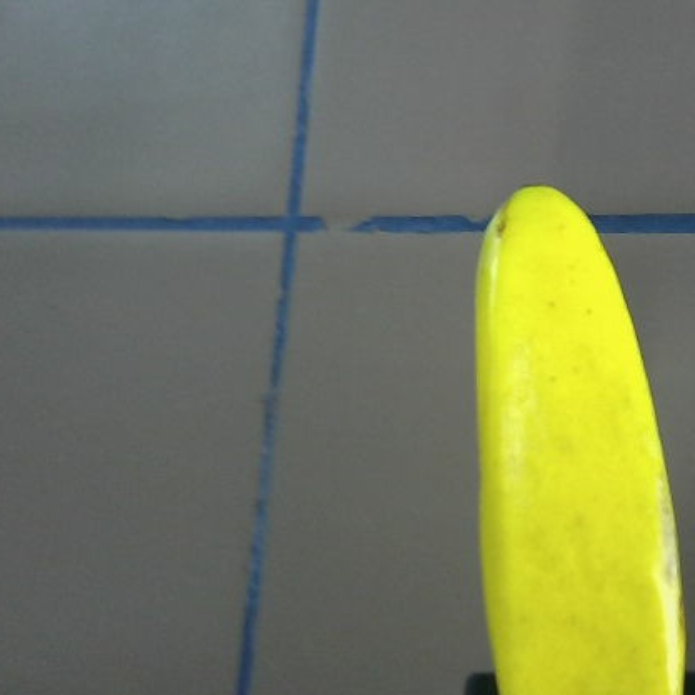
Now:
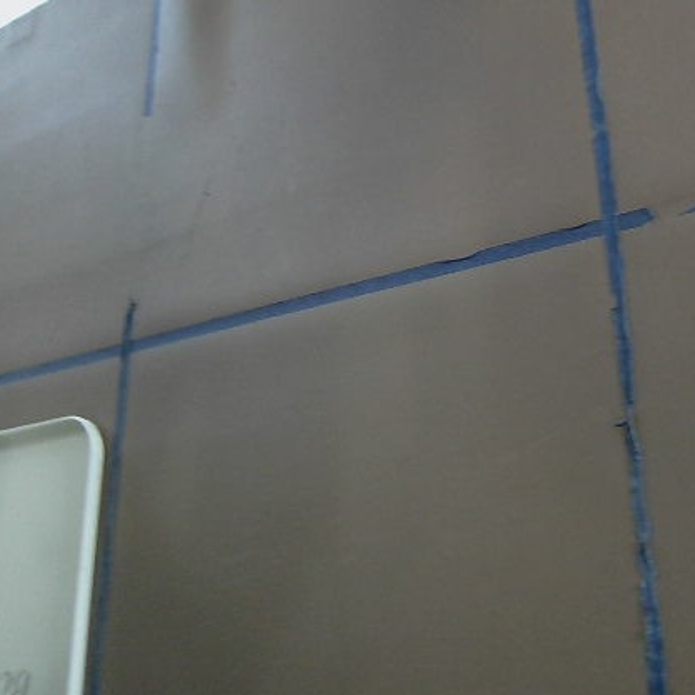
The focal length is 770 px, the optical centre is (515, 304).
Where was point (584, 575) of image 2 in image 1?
[217, 513]
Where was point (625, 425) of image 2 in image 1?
[268, 402]
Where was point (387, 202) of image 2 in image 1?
[129, 149]
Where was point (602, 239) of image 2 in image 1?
[282, 234]
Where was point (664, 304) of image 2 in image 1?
[315, 306]
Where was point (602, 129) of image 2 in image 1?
[303, 131]
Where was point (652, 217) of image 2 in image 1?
[323, 226]
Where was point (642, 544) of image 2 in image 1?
[262, 500]
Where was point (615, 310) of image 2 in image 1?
[280, 302]
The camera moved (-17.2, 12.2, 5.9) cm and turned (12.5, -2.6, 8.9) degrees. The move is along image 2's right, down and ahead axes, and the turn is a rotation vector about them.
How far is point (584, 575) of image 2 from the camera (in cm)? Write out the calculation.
Match in image 1: (217, 513)
Lens distortion: small
Without the rotation = (217, 513) rotated by (-12.5, 2.6, -8.9) degrees = (282, 749)
Shift in x = 282 − 584 = -302 px
Pixels from centre = 282 − 515 = -233 px
Depth = (focal length × move right − pixels from centre × move ahead) / shift = (770 × (-17.2) − (-233) × 5.9) / (-302) = (-13244 − (-1374.7)) / (-302) = -11869.3 / (-302) = 39.3 cm
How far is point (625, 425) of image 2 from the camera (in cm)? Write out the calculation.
Match in image 1: (268, 402)
Lens distortion: small
Without the rotation = (268, 402) rotated by (-12.5, 2.6, -8.9) degrees = (325, 614)
Shift in x = 325 − 625 = -300 px
Pixels from centre = 325 − 515 = -190 px
Depth = (focal length × move right − pixels from centre × move ahead) / shift = (770 × (-17.2) − (-190) × 5.9) / (-300) = (-13244 − (-1121)) / (-300) = -12123 / (-300) = 40.4 cm
